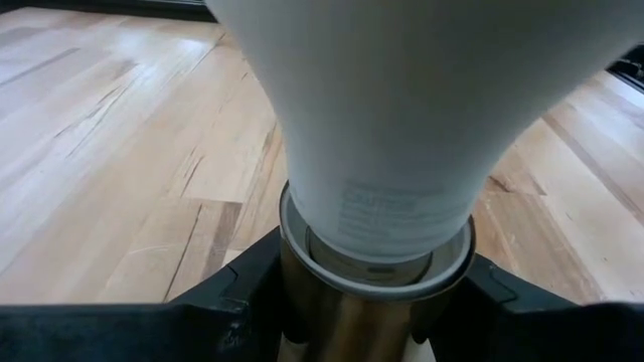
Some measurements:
Question: In terms of distance to the camera, which is greater: the spot at (x=413, y=300) or the spot at (x=122, y=96)? Use a full sentence.
Answer: As for the spot at (x=413, y=300) and the spot at (x=122, y=96), the farther away is the spot at (x=122, y=96).

Question: How far does the camera sit from the spot at (x=254, y=199)? Use a full sentence.
Answer: The distance between the lens and the spot at (x=254, y=199) is 17.7 centimetres.

Question: Let me know the depth of the spot at (x=133, y=24). Use a full sentence.
Answer: The range from the camera to the spot at (x=133, y=24) is 39.5 centimetres.

Question: Find the depth of the spot at (x=240, y=221). Use a full sentence.
Answer: The depth of the spot at (x=240, y=221) is 16.5 centimetres.

Question: Please report the distance between the lens and the spot at (x=29, y=39). Use a full sentence.
Answer: The spot at (x=29, y=39) has a depth from the camera of 33.8 centimetres.

Question: Tell me how far it is between the spot at (x=239, y=84) and the spot at (x=29, y=39). Use a full sentence.
Answer: The spot at (x=239, y=84) and the spot at (x=29, y=39) sit about 24.9 centimetres from each other.

Question: How far back from the lens is the spot at (x=239, y=84)? Use a full sentence.
Answer: The distance from the camera to the spot at (x=239, y=84) is 28.4 centimetres.

